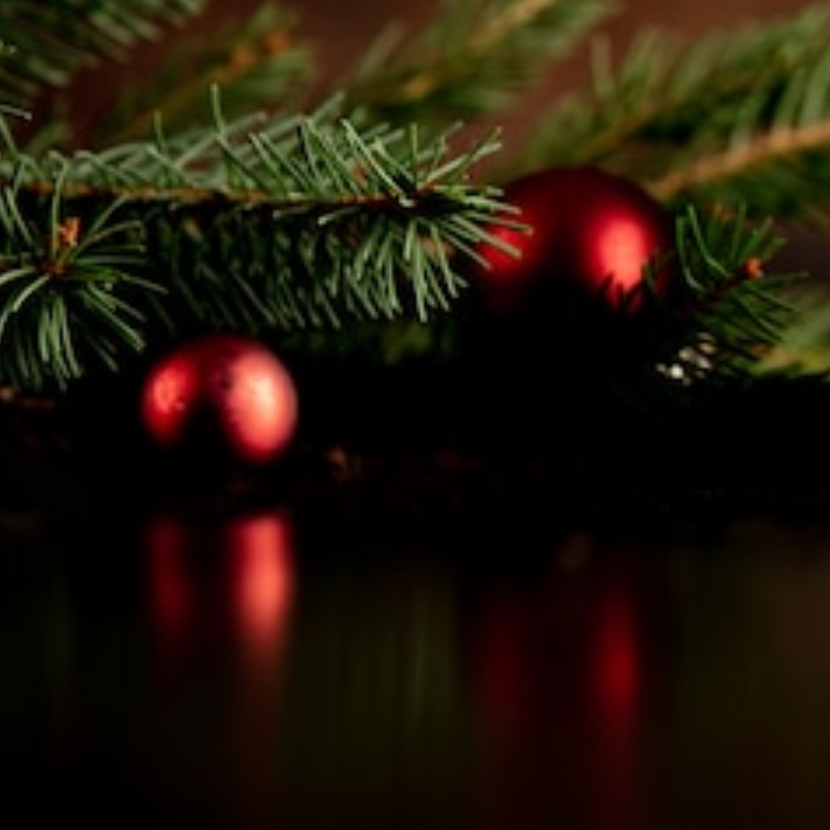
**I'd like to know the distance between the spot at pixel (341, 358) and the red christmas ornament @ (572, 239).**
approximately 0.044 m

**The red christmas ornament @ (572, 239) — depth?**
approximately 0.599 m

**If I'm looking through this camera, how far away is the spot at pixel (341, 358)?**
approximately 0.614 m

**Answer this for the image: the spot at pixel (712, 99) closer to the camera than the spot at pixel (688, 453)? Answer yes or no.**
no

**Estimate how far the spot at pixel (688, 453) lies from the spot at pixel (712, 99) in the physical scene.**
approximately 0.128 m

**Depth to the spot at pixel (702, 330), please.**
approximately 0.582 m

